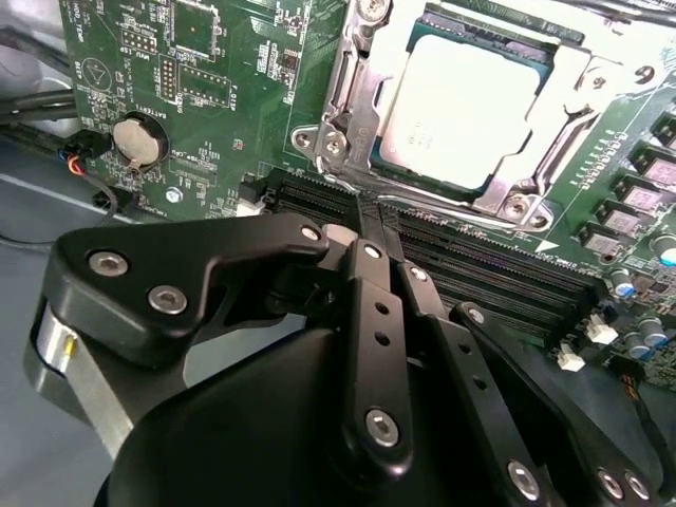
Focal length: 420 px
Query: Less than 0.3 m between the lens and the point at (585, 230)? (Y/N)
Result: Y
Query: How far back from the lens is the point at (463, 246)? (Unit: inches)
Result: 6.7 in
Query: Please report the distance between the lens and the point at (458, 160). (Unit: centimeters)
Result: 14.2 cm
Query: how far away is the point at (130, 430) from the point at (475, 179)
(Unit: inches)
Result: 5.0 in
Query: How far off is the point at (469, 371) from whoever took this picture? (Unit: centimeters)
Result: 8.4 cm
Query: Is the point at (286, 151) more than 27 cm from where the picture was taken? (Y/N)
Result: N
